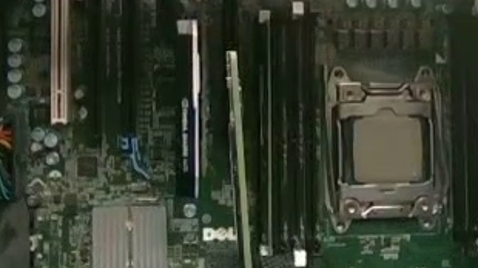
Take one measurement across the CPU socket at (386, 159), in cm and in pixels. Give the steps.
Physical size: about 8.6 cm
Edge pixels: (384, 77), (388, 217)
Size in the image = sqrt((388 - 384)^2 + (217 - 77)^2) = 140 px
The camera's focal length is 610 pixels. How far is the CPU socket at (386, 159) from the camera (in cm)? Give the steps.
Depth = focal length * physical size / size in the image = 610 * 8.6 / 140 = 37.5 cm
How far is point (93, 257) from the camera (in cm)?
35.6
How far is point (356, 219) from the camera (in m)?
0.379
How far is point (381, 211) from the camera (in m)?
0.375
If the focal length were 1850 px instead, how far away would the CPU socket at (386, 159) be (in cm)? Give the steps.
Depth = focal length * physical size / size in the image = 1850 * 8.6 / 140 = 113.6 cm
